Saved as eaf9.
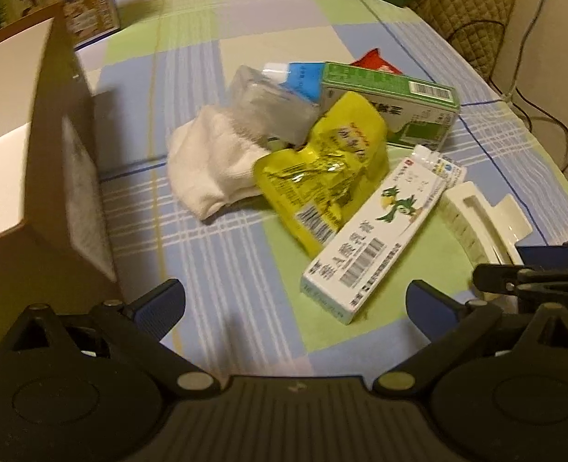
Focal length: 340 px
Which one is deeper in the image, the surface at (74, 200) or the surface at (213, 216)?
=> The surface at (213, 216).
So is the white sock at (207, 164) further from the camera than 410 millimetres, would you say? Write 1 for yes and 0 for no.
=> 0
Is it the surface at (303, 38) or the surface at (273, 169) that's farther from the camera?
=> The surface at (303, 38).
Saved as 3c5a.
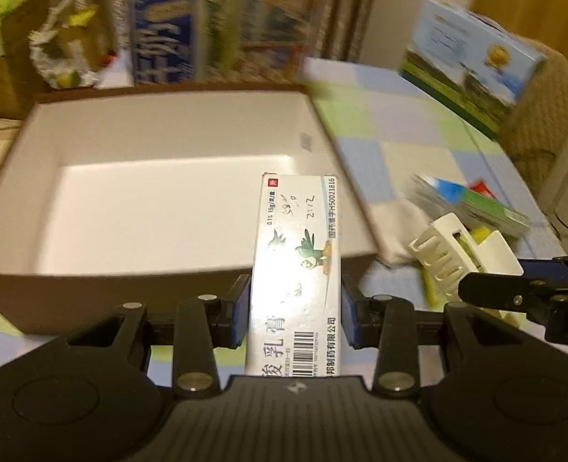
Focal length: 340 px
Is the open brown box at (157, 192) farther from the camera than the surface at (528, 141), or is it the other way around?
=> The surface at (528, 141).
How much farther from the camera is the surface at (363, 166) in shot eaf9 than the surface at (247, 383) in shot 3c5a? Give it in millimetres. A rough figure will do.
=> 169 millimetres.
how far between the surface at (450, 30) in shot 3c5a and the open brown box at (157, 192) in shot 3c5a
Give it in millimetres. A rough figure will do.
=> 634 millimetres.
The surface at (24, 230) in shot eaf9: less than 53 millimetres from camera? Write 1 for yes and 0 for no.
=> 0
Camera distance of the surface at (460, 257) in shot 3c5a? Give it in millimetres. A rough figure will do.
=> 177 millimetres.
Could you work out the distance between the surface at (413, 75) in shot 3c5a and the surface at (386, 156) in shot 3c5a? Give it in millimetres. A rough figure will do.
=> 318 millimetres.
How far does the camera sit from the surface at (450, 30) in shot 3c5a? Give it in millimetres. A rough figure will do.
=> 559 millimetres.
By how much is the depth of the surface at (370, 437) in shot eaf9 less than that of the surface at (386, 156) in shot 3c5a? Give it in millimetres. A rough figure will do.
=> 472 millimetres.
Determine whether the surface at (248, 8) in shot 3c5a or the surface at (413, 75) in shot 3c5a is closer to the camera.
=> The surface at (248, 8) in shot 3c5a.
